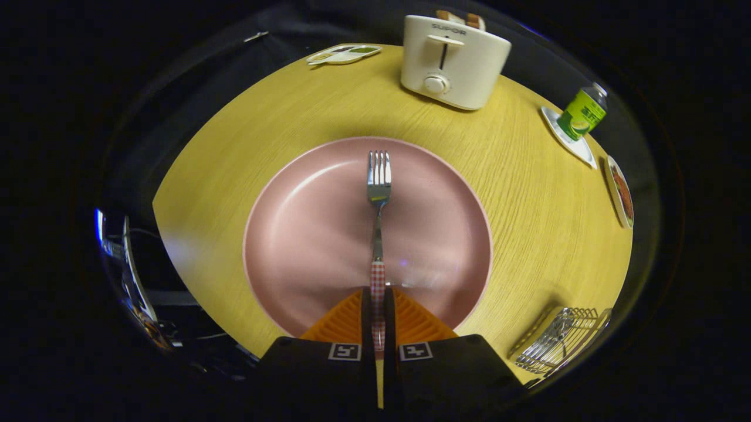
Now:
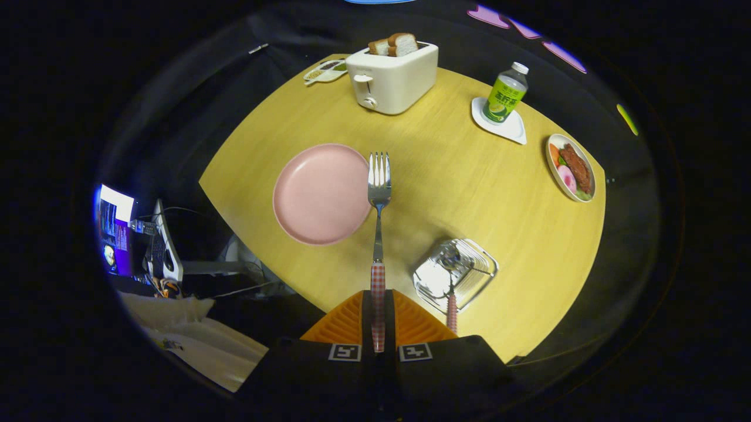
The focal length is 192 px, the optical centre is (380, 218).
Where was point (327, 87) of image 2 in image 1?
[340, 70]
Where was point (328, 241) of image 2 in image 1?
hidden
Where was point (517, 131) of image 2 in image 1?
[587, 153]
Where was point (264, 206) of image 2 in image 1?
[233, 265]
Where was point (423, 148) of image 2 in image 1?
[524, 168]
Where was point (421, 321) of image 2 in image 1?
on the gripper
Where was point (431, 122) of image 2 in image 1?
[515, 129]
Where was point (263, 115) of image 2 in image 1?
[244, 105]
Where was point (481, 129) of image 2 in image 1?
[562, 148]
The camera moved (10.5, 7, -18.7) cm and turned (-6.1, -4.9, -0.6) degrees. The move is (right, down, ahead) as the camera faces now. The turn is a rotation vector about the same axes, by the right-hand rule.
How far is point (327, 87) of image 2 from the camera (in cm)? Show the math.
Same point in image 1: (340, 70)
Lens distortion: too large to triangulate
Depth by eye ~ 41.9 cm
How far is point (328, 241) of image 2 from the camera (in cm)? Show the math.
Same point in image 1: hidden, so can't triangulate
Depth by eye ~ 31.9 cm
